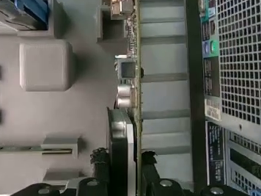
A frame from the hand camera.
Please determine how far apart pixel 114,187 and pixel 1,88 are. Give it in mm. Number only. 205
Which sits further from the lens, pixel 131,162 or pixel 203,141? pixel 203,141
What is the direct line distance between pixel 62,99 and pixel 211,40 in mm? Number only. 158
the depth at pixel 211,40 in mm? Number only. 272
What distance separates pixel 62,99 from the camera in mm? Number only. 298
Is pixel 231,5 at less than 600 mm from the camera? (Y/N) Y
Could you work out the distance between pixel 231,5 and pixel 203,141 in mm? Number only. 140
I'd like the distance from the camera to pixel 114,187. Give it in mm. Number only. 136
